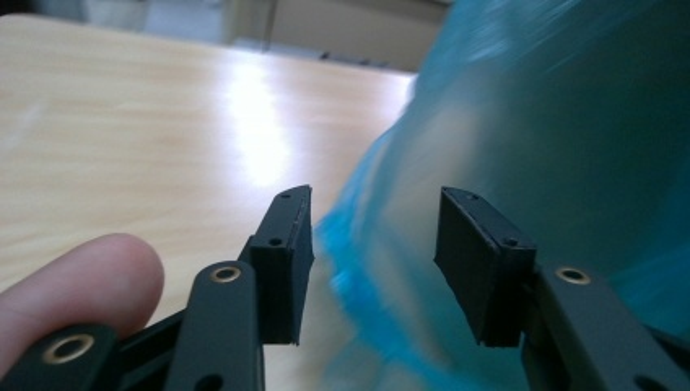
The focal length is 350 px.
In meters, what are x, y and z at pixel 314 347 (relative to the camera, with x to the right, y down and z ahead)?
(-0.015, 0.077, 0.178)

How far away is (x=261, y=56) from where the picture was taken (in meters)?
0.482

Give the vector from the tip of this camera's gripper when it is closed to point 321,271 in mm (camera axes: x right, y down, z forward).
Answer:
(-24, 39, 104)

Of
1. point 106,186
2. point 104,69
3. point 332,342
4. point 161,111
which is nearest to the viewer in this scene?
point 332,342

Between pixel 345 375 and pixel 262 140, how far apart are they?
0.697ft

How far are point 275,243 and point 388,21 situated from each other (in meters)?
1.808

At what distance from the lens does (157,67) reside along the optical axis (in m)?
0.376

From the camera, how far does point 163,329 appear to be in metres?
0.064

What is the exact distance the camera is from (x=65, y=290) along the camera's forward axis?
0.059m

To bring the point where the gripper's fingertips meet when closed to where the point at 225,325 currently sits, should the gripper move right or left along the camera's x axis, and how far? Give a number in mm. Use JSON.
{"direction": "left", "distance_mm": 29}

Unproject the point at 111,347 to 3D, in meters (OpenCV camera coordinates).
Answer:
(-0.035, 0.023, 0.053)

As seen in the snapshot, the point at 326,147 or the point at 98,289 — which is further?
the point at 326,147

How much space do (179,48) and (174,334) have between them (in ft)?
1.487

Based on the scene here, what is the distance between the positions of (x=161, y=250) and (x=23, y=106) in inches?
7.25

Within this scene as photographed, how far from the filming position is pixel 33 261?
0.569 ft

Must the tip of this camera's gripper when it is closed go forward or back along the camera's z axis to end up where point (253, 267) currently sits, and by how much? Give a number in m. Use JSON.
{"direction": "back", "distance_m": 0.043}

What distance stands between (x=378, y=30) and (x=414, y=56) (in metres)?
0.264

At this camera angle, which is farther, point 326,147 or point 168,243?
point 326,147

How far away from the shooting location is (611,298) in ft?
0.199

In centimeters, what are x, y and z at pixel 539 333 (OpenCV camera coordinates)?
(3.8, 2.7, 6.8)

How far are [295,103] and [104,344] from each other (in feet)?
1.198

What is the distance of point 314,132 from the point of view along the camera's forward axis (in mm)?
353

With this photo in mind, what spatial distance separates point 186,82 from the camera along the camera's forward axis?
36.7 cm

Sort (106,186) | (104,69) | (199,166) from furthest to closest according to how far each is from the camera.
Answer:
(104,69), (199,166), (106,186)

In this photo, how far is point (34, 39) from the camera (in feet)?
1.155

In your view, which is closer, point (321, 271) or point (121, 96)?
point (321, 271)

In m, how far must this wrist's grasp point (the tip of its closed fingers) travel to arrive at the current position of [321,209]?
0.152
